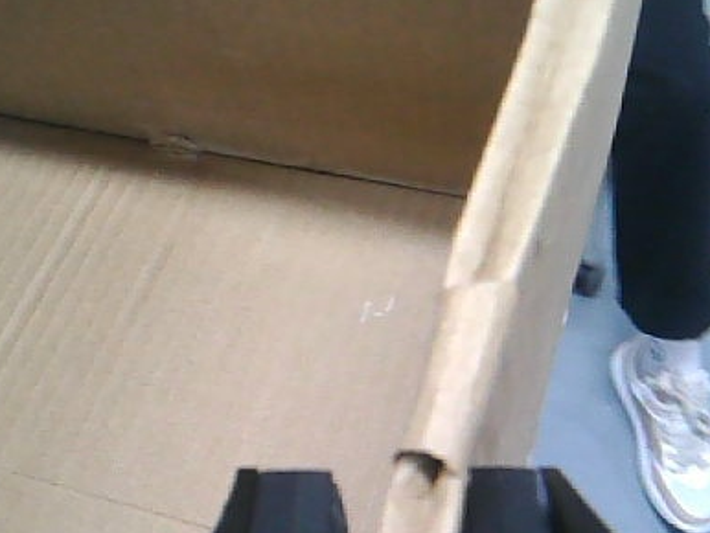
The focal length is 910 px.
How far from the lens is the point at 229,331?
0.334 meters

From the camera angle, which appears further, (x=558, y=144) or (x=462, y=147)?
(x=462, y=147)

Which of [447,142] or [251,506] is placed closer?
[251,506]

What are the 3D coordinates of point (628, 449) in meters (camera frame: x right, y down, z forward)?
(0.306, 0.205, 1.016)

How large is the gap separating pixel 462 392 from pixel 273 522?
2.9 centimetres

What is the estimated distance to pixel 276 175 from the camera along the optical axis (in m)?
0.366

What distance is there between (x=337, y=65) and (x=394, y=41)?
0.086 feet

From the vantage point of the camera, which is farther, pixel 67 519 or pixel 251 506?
pixel 67 519

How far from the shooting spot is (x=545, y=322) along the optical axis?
0.558 ft

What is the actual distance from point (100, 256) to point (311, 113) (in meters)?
0.100

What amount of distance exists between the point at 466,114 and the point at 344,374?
10.2 centimetres

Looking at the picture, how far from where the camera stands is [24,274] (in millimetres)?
359

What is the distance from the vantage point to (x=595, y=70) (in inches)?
5.35

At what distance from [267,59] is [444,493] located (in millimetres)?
243

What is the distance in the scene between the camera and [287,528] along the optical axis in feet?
0.317

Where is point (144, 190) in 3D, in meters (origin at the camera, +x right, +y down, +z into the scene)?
(-0.085, -0.031, 0.373)

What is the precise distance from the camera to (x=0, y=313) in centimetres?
35.1

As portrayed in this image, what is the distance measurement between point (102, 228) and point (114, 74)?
0.060 meters

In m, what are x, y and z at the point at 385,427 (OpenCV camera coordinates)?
(0.011, 0.059, 0.331)

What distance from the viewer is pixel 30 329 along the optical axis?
346mm

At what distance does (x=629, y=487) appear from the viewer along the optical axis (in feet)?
3.302
